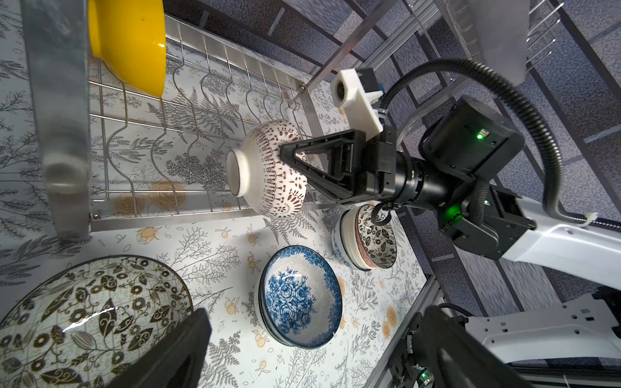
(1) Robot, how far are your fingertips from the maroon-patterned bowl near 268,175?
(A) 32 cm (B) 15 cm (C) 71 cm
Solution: B
